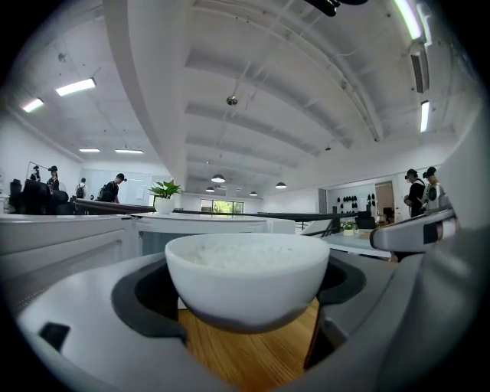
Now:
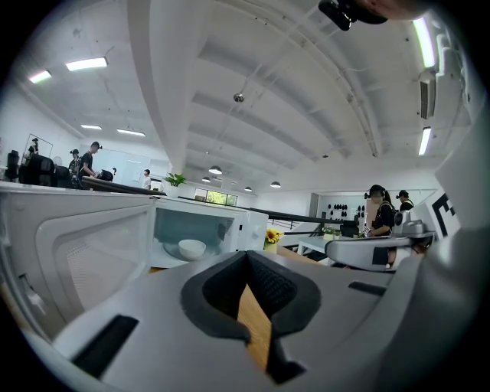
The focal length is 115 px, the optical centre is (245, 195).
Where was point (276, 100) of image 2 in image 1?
[269, 99]
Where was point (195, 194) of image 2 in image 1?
[201, 206]
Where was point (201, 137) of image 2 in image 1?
[200, 147]
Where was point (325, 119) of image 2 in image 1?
[321, 111]
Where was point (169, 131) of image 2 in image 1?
[166, 144]
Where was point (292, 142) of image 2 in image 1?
[292, 139]
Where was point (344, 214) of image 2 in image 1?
[354, 206]
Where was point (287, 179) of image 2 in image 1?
[292, 178]
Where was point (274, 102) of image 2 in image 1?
[268, 101]
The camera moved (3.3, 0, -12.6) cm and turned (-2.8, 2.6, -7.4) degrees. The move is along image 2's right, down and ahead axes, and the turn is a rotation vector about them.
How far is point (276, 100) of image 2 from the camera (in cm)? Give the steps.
In image 1: (269, 99)
Lens distortion: too large to triangulate
Depth: about 233.3 cm
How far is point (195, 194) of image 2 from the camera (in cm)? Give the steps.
In image 1: (201, 206)
Lens distortion: small
With the camera's turn undone = (201, 206) rotated by (2.8, -2.6, 7.4) degrees = (194, 194)
Parallax in x = 194 - 195 = -1 px, too small to triangulate
Depth: about 556.3 cm
